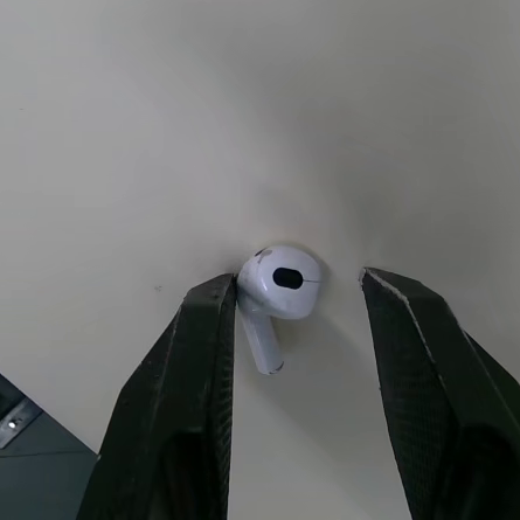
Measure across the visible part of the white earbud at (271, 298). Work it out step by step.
Actual size ≈ 2.5 cm
Edge pixels: (248, 340), (299, 248)
Size in pixels = sqrt((299 - 248)^2 + (340 - 248)^2) = 105 px
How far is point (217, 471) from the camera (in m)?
0.065
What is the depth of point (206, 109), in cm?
10.0
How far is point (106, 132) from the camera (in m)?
0.102
